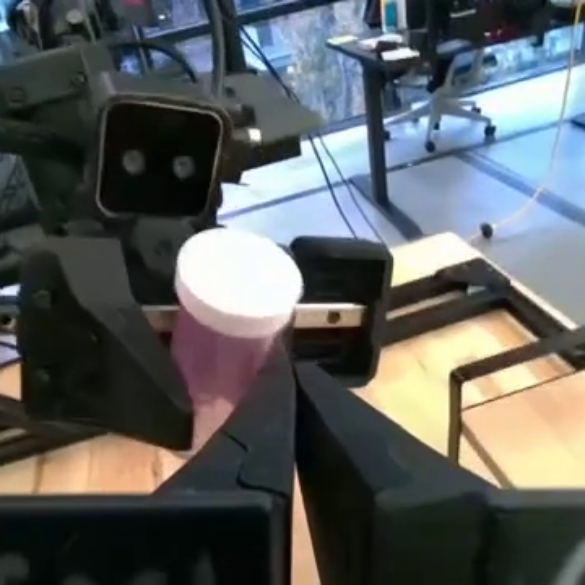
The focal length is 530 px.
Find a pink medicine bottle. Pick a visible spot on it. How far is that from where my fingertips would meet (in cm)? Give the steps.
Where the fingertips would meet: pixel (298, 382), depth ≈ 10.9 cm
Pink medicine bottle: pixel (239, 277), depth ≈ 13.0 cm
Ahead = object depth − fingertip depth = 13.0 − 10.9 = 2.1 cm
Right of the fingertips ≈ -1.2 cm
Down from the fingertips ≈ -2.2 cm
Distance = √(ahead² + right² + down²) = √(2.1² + (-1.2)² + (-2.2)²) = 3.3 cm
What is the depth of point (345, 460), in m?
0.067
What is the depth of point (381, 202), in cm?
264.7
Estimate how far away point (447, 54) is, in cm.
196.8
